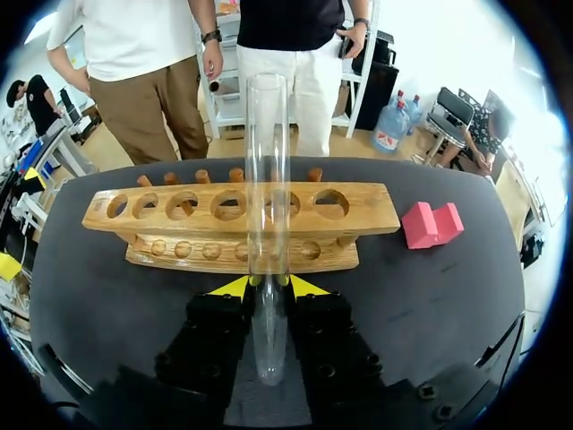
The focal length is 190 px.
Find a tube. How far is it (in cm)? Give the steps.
Position in the image: (267, 160)
Edge pixels: (248, 229), (288, 229)
Apparent size = 288 − 248 = 40 px
Physical size ≈ 1.9 cm
Depth = focal length × physical size ÷ apparent size = 190 × 1.9 ÷ 40 = 9.0 cm
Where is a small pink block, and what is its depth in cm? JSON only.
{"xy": [418, 223], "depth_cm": 16.4}
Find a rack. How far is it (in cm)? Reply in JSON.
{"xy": [221, 118], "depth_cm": 135.7}
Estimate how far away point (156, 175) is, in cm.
23.0
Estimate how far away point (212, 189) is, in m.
0.113
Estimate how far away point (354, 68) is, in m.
1.072
